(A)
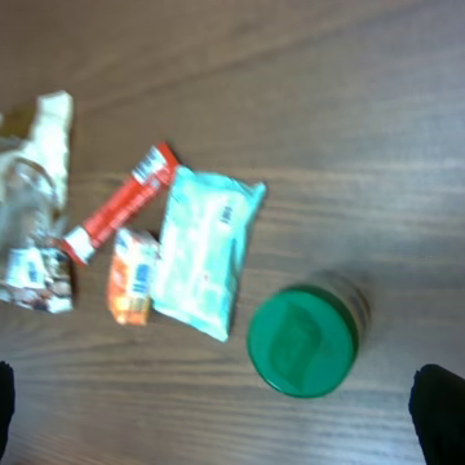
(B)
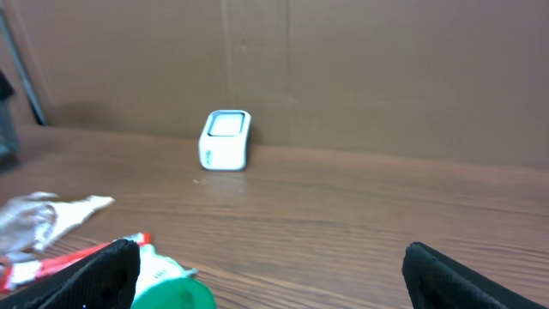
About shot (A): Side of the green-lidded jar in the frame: right.
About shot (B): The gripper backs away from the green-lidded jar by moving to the right.
